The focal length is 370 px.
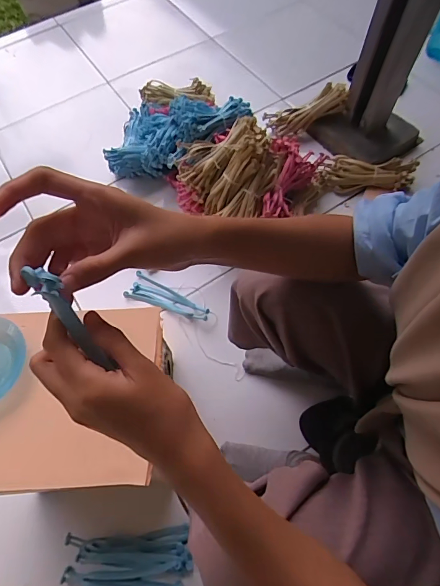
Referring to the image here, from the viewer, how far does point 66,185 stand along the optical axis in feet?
0.761

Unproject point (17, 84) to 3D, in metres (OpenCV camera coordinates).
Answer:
(-0.722, -0.744, 1.305)

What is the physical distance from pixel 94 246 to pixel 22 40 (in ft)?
4.504

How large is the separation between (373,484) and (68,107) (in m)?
1.238

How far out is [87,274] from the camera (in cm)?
22.7

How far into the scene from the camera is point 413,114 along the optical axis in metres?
1.012

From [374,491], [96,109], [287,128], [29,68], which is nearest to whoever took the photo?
[374,491]

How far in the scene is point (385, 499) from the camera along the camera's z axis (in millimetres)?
373

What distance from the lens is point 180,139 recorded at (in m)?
0.816

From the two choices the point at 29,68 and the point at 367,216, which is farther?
the point at 29,68

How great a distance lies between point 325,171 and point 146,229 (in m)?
0.765

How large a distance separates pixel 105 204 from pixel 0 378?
398 mm

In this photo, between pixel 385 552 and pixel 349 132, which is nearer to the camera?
pixel 385 552

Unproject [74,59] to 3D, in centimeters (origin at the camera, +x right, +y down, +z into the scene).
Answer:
(-53.2, -85.3, 133.5)

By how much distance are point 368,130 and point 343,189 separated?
0.572 feet

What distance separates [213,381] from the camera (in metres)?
0.735

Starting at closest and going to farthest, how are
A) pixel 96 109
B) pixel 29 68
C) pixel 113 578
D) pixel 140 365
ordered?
pixel 140 365
pixel 113 578
pixel 96 109
pixel 29 68

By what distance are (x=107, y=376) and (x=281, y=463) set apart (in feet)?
1.660

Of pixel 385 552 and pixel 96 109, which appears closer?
pixel 385 552

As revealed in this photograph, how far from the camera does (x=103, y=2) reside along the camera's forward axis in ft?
4.267

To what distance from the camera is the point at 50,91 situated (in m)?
1.360

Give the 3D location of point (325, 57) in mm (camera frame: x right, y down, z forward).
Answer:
(372, -836, 1298)

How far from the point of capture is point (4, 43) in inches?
47.48
